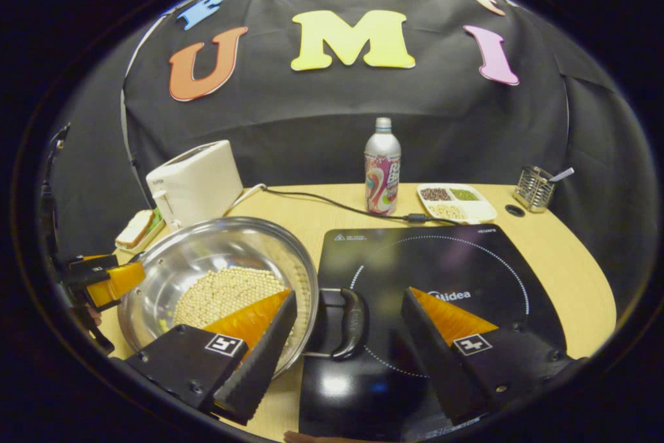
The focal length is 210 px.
Let's figure out how wide the bottle at (382, 167) is. Use a full sentence.
The real-world width of the bottle at (382, 167) is close to 2.5 inches.
Can you tell how far the black induction cooktop at (450, 267) is from the camera? Use a full sentence.
The depth of the black induction cooktop at (450, 267) is 8.5 inches.
How far does the bottle at (382, 167) lie from the point of view of this shot? Use a full sentence.
Seen from the camera, the bottle at (382, 167) lies at a depth of 13.8 inches.
I'd like the distance from the camera to the pot at (222, 249). Use a full sentence.
From the viewpoint of this photo, the pot at (222, 249) is 10.2 inches away.
